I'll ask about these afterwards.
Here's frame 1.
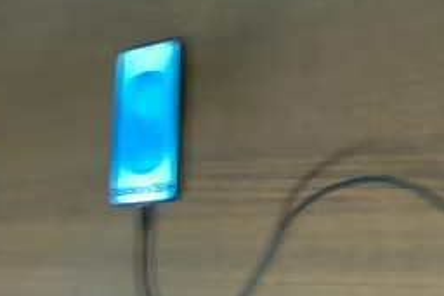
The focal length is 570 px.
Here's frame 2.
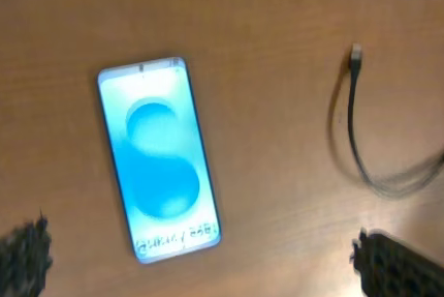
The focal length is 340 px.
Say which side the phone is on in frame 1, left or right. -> left
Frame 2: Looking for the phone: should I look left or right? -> left
